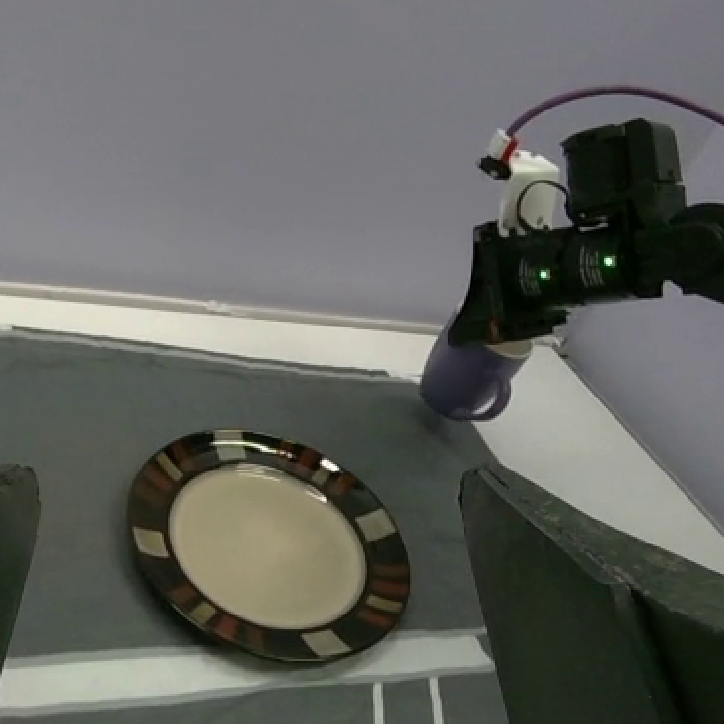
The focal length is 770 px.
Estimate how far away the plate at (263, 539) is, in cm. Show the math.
Physical size ≈ 21.8 cm
Edge pixels: (130, 500), (406, 592)
Size in the image = √((406 − 130)² + (592 − 500)²) = 291 px
Distance = focal length × physical size / size in the image = 770 × 21.8 / 291 = 57.7 cm
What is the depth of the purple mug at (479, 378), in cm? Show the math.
Physical size ≈ 8.1 cm
Edge pixels: (425, 366), (510, 385)
Size in the image = √((510 − 425)² + (385 − 366)²) = 87 px
Distance = focal length × physical size / size in the image = 770 × 8.1 / 87 = 71.7 cm
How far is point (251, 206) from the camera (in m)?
0.80
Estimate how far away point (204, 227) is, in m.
0.80
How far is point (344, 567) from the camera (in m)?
0.59
